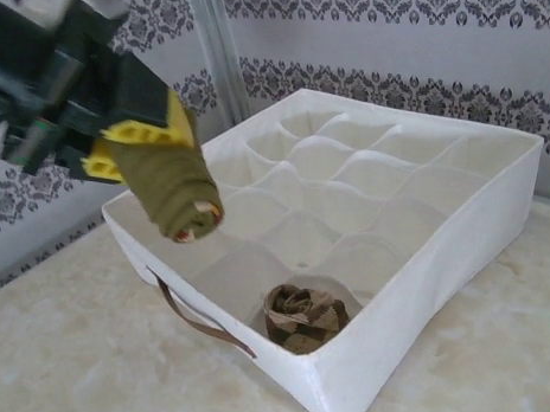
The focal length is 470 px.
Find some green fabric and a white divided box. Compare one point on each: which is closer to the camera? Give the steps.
Green fabric: pixel (167, 176), depth ≈ 28.6 cm
White divided box: pixel (375, 205), depth ≈ 44.2 cm
Comparison: 28.6 < 44.2
Closer to the camera: green fabric
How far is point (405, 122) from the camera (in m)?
0.523
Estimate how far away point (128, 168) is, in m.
0.290
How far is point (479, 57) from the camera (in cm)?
52.2
